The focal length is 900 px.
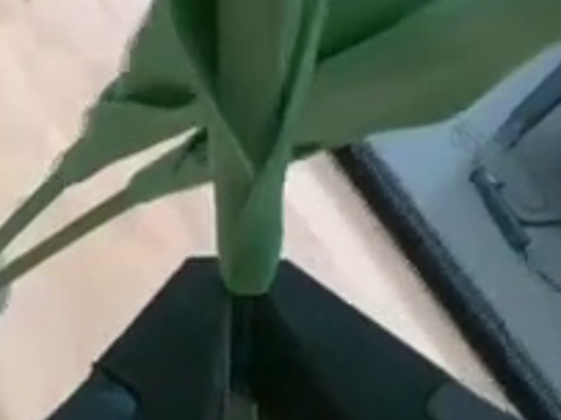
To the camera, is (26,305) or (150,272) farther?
(150,272)

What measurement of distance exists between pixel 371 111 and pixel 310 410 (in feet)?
0.235

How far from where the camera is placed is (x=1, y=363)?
0.360m

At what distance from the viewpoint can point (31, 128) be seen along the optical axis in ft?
1.519

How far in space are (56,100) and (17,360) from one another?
0.579 ft

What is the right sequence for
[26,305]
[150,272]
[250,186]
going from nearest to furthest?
[250,186] → [26,305] → [150,272]

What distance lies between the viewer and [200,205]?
0.501 m

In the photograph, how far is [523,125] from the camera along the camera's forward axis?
293.3cm

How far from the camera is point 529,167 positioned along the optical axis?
9.448ft

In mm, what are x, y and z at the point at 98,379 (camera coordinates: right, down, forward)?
(-15, 14, 71)

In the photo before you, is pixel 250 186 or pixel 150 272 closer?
pixel 250 186

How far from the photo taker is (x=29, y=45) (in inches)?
20.01

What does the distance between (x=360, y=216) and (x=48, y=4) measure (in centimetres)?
24.1

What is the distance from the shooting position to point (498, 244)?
2512mm

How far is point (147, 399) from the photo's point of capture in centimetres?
6.9

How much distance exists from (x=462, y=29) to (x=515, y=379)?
0.439 m

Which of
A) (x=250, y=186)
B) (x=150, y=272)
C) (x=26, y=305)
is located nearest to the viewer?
(x=250, y=186)

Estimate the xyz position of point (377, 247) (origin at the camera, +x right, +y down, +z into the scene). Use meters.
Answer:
(0.057, 0.022, 0.572)

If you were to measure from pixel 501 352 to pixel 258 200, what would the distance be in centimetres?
48.0

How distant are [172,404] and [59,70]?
0.470m

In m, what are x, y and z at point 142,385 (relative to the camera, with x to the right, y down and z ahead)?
(-0.011, 0.014, 0.071)

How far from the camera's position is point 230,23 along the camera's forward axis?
0.084m
